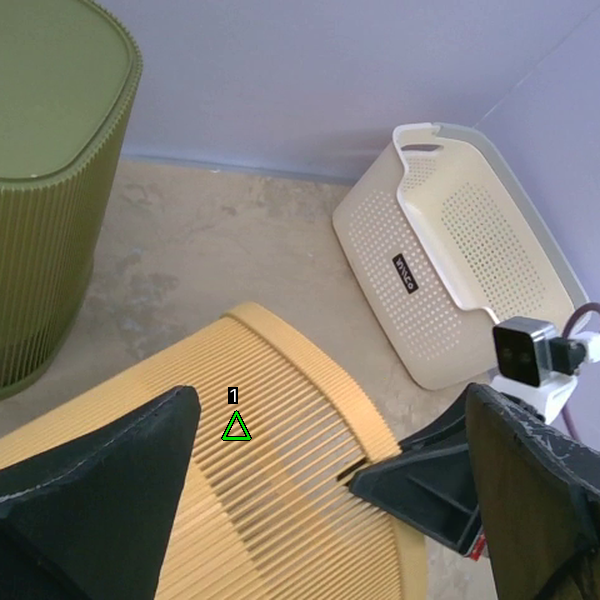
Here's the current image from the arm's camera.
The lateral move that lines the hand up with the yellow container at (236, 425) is 6.4 cm to the left.
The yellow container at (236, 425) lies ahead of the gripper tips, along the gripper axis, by 7.2 cm.
